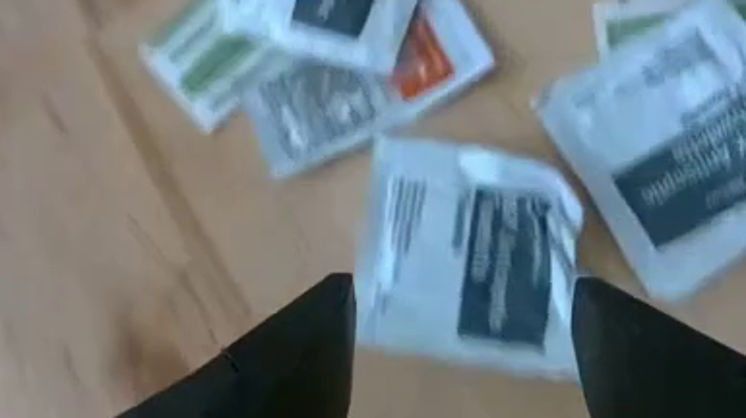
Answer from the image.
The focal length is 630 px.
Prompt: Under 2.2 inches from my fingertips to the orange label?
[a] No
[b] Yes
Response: [a] No

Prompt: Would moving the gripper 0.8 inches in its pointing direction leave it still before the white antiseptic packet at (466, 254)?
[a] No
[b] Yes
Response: [b] Yes

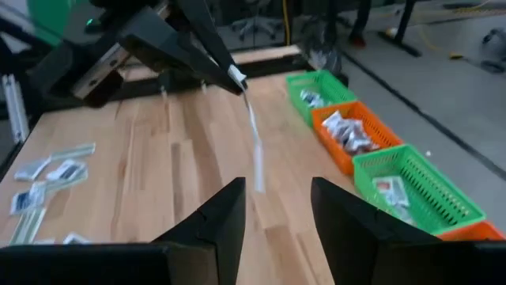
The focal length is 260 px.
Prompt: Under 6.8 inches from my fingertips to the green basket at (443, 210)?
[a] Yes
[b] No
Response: [b] No

